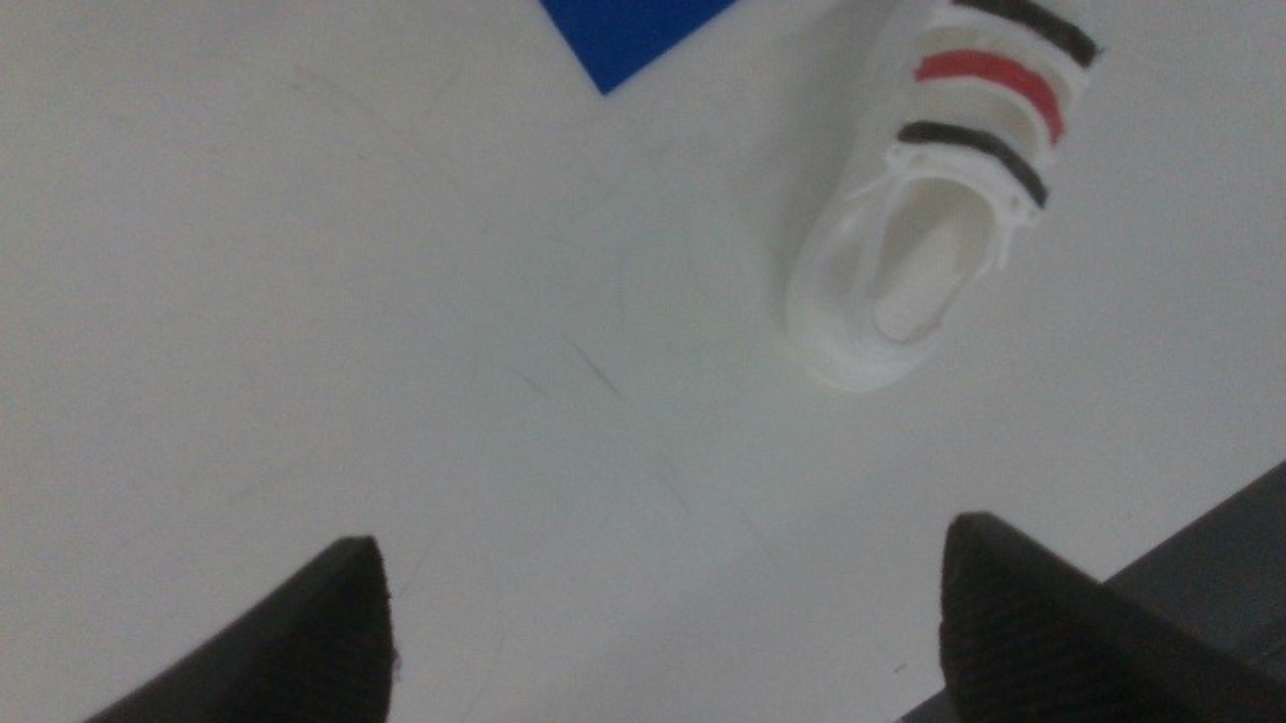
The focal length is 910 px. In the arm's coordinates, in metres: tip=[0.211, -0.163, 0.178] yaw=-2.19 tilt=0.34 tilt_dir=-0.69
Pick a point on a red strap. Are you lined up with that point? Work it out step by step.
Red strap: pixel (957, 63)
Going straight down, the gripper lands at: (646, 450)
Gap right in the picture ≈ 0.078 m
Gap up in the picture ≈ 0.100 m
Picture right, in the arm's axes = (cos(yaw), sin(yaw)) = (cos(-2.19), sin(-2.19)) = (-0.580, -0.814)
Picture up, in the arm's axes = (-sin(yaw), cos(yaw)) = (0.814, -0.580)
Move = gap right * picture right + gap up * picture up = 0.078 * (-0.580, -0.814) + 0.100 * (0.814, -0.580) = (0.036, -0.121) m
Target = tip + move = (0.211, -0.163) + (0.036, -0.121) = (0.247, -0.284) m
Distance to move = sqrt(0.036^2 + (-0.121)^2) = 0.126 m
Lined up (within 0.02 m)? 0.126 >= 0.02, so no
